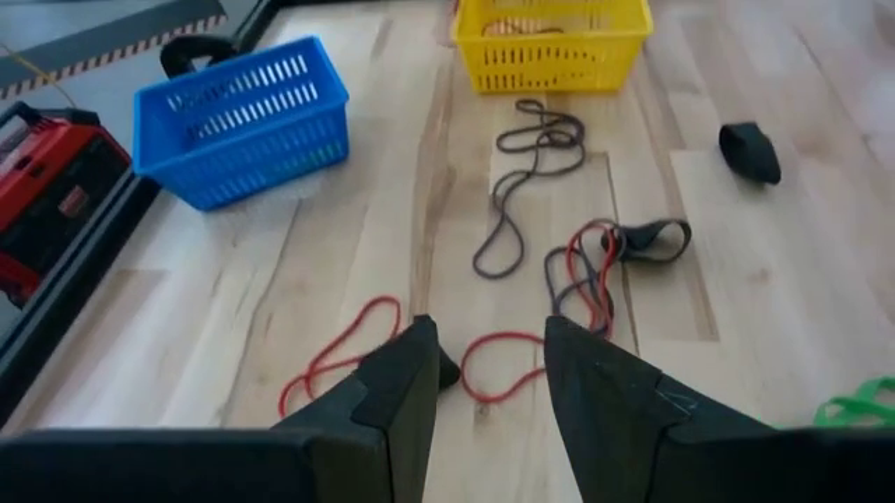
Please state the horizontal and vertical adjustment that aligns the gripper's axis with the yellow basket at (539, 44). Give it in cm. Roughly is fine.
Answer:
Right 6 cm and up 9 cm
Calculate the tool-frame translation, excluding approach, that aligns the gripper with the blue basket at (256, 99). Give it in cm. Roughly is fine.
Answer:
Left 18 cm and up 5 cm
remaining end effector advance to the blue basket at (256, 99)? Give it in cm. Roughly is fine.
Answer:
32 cm
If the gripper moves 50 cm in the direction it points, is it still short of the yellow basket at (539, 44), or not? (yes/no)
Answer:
No
